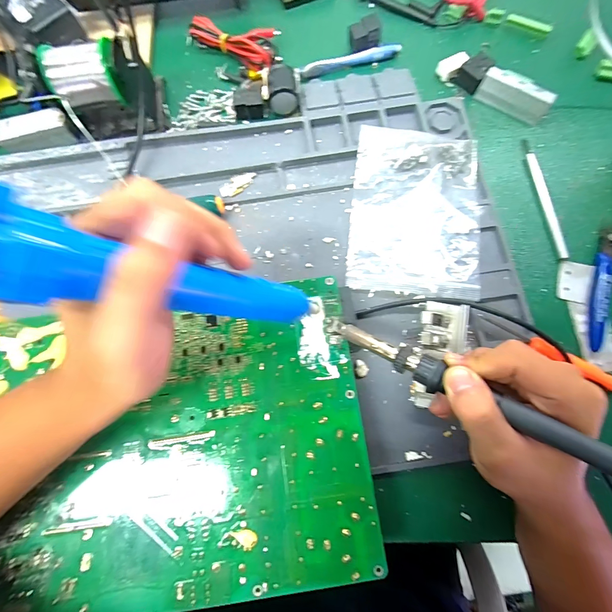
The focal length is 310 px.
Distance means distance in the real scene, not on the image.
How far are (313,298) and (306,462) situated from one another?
0.406ft

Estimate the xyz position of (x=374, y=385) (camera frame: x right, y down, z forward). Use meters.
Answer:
(0.060, 0.069, 0.272)

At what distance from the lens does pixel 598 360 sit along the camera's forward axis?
0.895 feet

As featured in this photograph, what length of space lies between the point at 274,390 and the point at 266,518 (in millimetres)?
87

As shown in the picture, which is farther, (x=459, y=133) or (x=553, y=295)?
(x=459, y=133)

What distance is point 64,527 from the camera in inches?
8.67

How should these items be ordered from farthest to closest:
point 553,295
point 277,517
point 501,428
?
point 553,295, point 277,517, point 501,428

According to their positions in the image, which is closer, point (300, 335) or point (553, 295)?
point (300, 335)

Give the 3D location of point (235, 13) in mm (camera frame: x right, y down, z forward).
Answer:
(-86, -356, 378)

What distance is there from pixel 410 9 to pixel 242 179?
29.5 cm

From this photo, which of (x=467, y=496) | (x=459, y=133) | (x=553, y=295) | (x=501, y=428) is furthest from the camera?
(x=459, y=133)

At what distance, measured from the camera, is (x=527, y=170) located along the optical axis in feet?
1.04

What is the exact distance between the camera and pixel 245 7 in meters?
0.38

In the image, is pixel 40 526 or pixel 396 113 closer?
pixel 40 526

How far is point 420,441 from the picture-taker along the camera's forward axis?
0.857ft

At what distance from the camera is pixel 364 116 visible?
0.33 metres

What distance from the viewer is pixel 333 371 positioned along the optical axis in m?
0.24

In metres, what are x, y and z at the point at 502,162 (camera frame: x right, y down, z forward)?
(0.203, -0.148, 0.321)

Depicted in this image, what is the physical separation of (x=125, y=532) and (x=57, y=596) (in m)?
0.06

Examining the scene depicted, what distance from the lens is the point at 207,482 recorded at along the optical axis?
224 millimetres

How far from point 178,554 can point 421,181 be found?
0.37 m

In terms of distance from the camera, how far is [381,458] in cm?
25.8

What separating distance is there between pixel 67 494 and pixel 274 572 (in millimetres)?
159
